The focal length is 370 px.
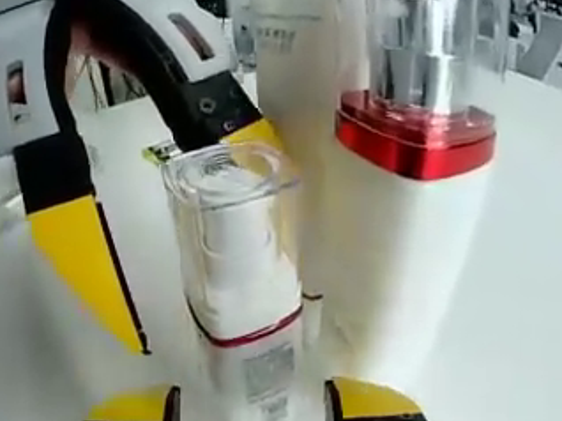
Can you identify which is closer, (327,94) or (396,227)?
(396,227)

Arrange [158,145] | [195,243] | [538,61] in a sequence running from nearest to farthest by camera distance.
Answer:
1. [195,243]
2. [158,145]
3. [538,61]

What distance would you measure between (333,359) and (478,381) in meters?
0.085

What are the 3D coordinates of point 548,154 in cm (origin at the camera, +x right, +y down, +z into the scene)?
(33.8, -7.2, 37.8)

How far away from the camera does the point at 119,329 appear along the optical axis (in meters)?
0.094

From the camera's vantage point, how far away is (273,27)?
0.125m

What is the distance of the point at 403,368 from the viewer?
0.127m

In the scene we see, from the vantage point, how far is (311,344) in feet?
0.599

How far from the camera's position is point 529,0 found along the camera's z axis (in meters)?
3.675

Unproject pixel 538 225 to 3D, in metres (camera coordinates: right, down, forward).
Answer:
(0.217, 0.011, 0.260)

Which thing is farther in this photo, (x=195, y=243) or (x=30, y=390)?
(x=30, y=390)

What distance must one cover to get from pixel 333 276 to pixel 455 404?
0.328 ft

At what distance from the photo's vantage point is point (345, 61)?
107 mm

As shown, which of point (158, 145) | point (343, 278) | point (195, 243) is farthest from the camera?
point (158, 145)

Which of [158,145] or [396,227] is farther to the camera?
[158,145]

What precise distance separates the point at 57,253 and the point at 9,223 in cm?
27.9

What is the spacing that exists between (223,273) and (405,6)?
0.242ft

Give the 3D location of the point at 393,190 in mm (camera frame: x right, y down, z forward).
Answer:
(27, -5, 86)

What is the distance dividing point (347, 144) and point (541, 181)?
342 millimetres

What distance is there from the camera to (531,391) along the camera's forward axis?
0.473 feet

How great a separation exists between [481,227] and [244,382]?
235mm

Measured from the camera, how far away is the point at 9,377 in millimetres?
155

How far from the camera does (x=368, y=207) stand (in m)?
0.094
